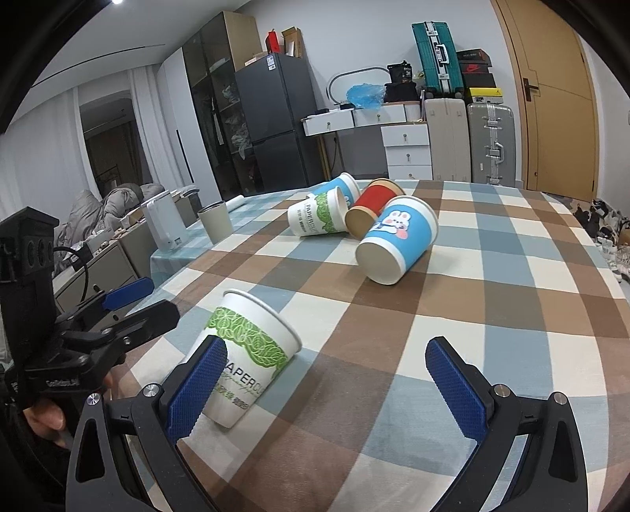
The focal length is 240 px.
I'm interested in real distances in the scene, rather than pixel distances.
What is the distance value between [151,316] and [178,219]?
103.4 cm

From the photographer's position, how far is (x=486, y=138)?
1.319 meters

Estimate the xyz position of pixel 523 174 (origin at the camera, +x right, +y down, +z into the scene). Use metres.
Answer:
(1.740, -0.862, 1.461)

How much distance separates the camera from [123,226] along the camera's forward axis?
931 mm

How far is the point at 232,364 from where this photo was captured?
0.142 metres

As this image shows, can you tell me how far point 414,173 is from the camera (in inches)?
72.00

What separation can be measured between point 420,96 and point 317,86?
1.413m

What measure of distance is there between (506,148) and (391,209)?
1.857 m

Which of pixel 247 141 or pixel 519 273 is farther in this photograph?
pixel 247 141

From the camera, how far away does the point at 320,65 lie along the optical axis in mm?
2086

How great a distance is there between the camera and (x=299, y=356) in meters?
0.202

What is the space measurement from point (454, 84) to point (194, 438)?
2268mm

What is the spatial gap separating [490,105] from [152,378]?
2.211 m

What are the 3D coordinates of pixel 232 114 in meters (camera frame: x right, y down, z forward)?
(-1.268, -2.155, 2.612)

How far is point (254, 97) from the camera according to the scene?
6.739 feet

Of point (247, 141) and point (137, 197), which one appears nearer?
point (137, 197)

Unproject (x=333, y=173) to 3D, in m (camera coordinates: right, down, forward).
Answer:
(0.091, -1.195, 2.750)

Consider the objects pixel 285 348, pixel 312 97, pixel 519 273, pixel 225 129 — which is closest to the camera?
pixel 285 348

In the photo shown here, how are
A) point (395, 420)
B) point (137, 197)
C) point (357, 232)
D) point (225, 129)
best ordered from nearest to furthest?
point (395, 420), point (357, 232), point (137, 197), point (225, 129)

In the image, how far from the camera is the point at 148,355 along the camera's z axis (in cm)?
22.4

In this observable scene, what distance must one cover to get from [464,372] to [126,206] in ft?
7.047

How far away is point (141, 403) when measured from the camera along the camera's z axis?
5.0 centimetres

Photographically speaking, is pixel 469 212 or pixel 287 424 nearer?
pixel 287 424
